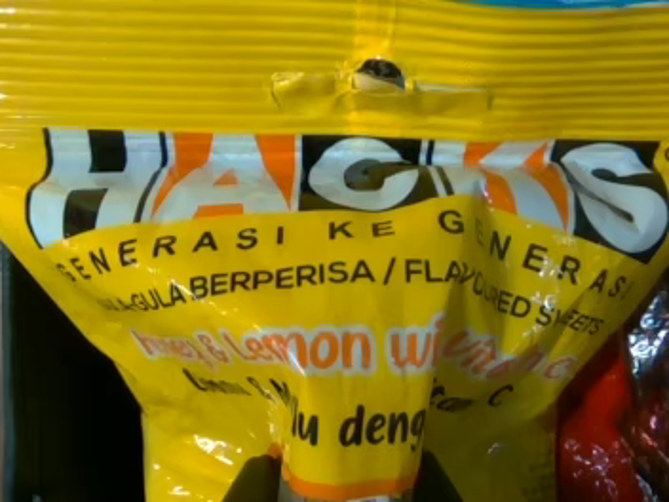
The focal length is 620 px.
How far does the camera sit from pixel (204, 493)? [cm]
9.3
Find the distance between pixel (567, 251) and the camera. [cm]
8.9
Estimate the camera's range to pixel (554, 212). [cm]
8.8
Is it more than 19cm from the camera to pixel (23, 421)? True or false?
false
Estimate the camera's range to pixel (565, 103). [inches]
3.5
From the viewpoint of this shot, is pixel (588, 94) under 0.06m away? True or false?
false
